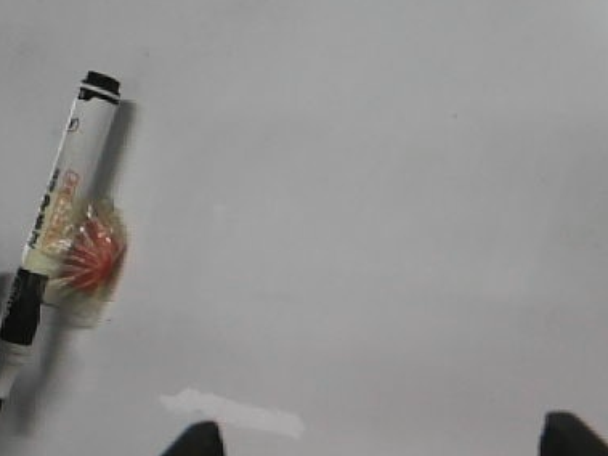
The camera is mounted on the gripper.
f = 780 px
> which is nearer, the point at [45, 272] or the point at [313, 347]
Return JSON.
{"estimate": "point at [313, 347]"}
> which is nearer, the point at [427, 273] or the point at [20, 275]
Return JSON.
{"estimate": "point at [427, 273]"}
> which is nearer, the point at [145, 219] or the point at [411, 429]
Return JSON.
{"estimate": "point at [411, 429]"}
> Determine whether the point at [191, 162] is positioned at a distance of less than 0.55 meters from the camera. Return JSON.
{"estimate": true}
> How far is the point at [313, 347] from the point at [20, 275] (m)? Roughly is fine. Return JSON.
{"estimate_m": 0.13}
